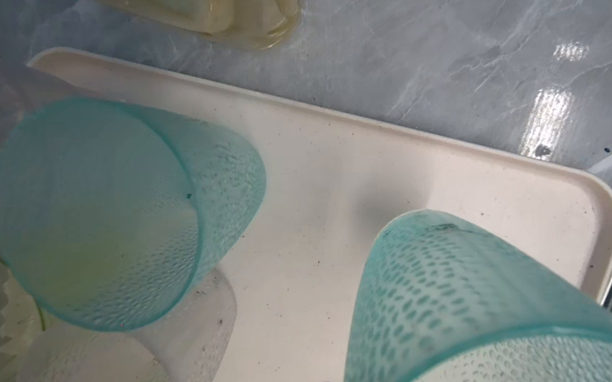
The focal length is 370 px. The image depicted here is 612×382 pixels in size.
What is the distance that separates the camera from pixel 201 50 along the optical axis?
0.801 ft

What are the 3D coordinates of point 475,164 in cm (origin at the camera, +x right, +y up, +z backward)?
(10.5, 1.5, -21.7)

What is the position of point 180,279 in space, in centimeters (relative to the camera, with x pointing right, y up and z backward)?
(-4.4, -3.0, -13.8)

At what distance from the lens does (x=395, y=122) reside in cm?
22.6

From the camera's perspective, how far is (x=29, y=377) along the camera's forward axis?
0.177 meters

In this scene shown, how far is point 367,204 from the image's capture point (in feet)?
0.769

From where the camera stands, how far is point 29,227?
146 millimetres

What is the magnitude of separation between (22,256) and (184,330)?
0.070 m

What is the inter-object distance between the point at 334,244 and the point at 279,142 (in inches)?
2.79

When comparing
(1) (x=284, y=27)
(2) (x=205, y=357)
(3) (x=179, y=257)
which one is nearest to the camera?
(3) (x=179, y=257)

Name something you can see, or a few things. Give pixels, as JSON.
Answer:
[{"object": "clustered glasses", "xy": [97, 227]}]

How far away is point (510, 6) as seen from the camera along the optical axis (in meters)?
0.204

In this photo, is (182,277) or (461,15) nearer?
(182,277)

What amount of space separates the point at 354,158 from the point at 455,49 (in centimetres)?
8.6

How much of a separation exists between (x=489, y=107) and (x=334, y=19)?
0.107 metres

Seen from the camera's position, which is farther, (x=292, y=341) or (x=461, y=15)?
(x=292, y=341)

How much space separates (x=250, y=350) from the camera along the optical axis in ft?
0.870

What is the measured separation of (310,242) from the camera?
245 millimetres
